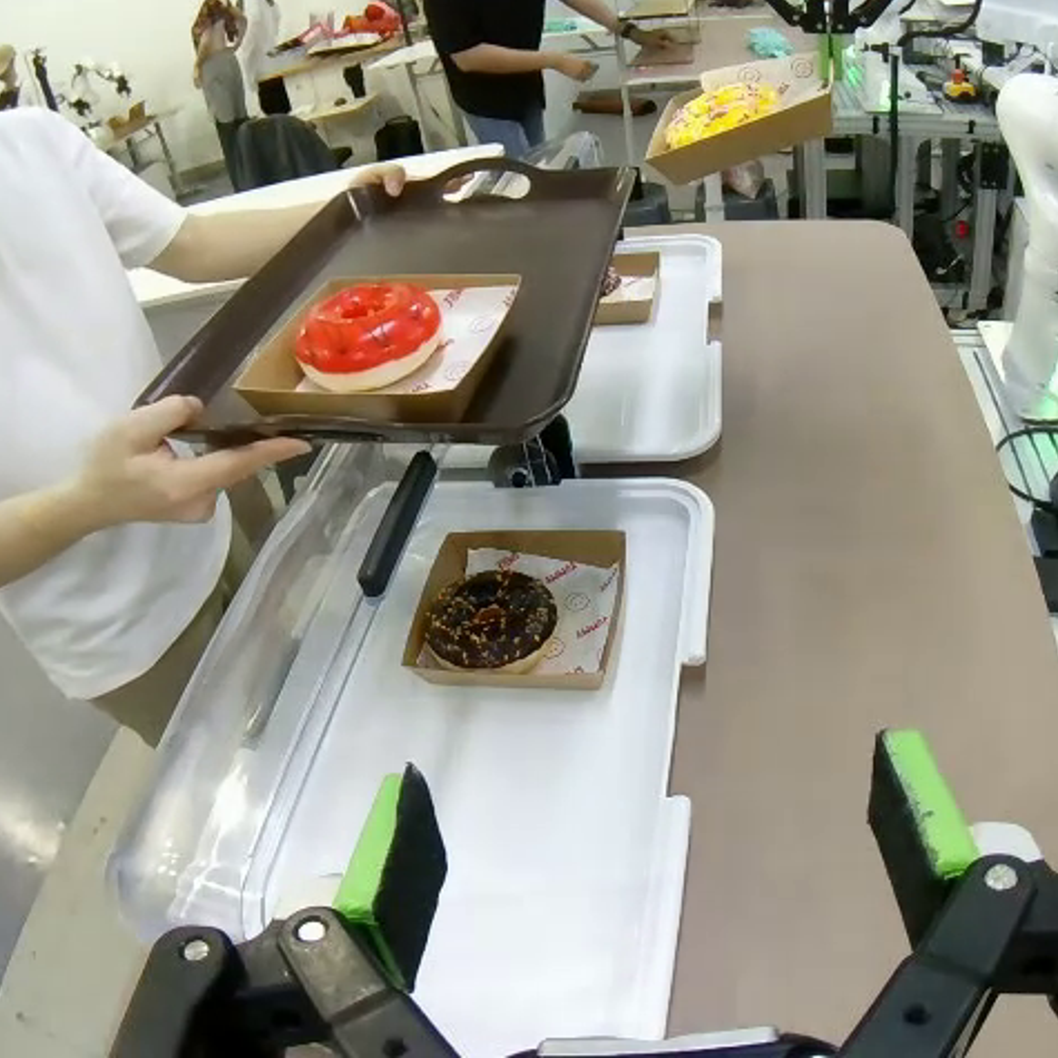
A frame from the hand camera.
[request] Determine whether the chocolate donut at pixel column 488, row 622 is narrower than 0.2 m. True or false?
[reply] True
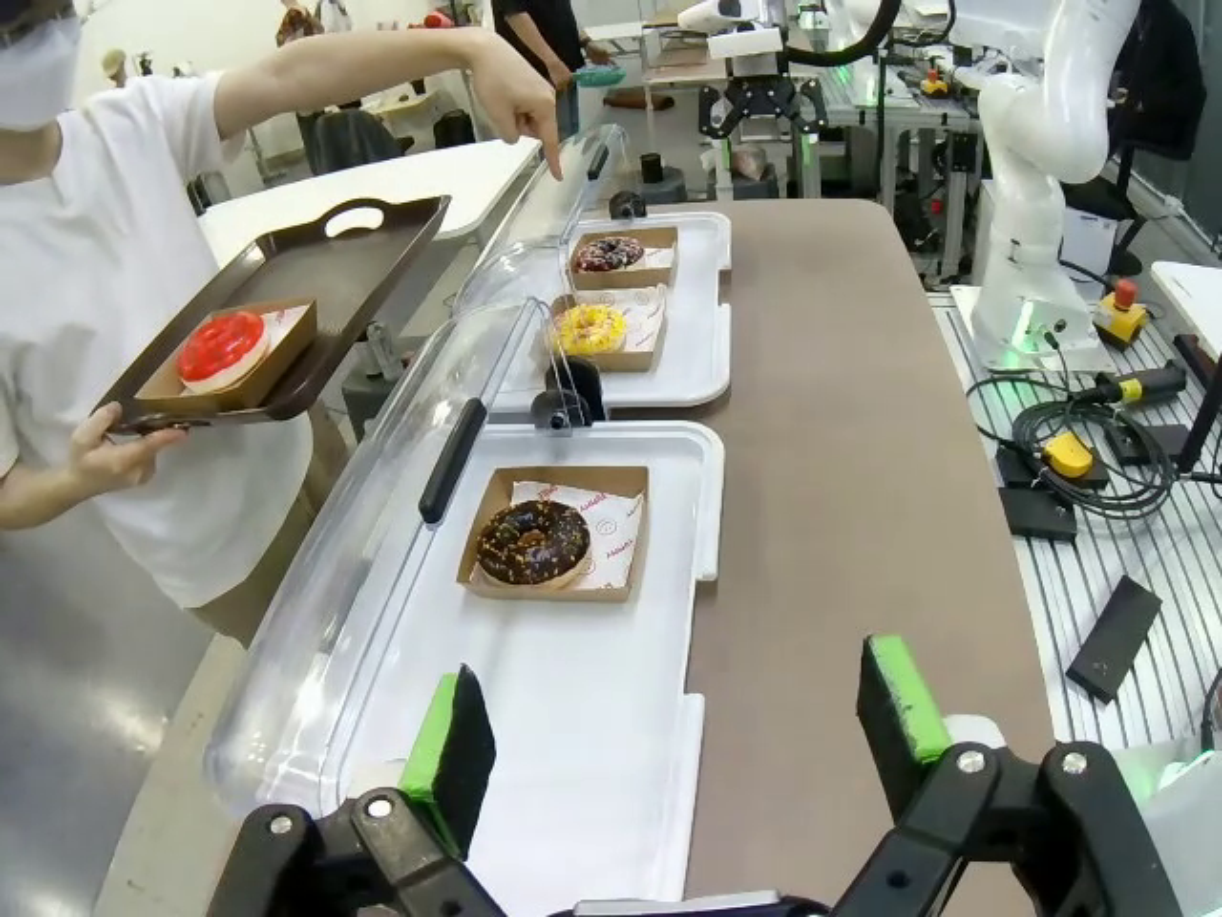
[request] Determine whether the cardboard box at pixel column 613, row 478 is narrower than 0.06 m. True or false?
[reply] False
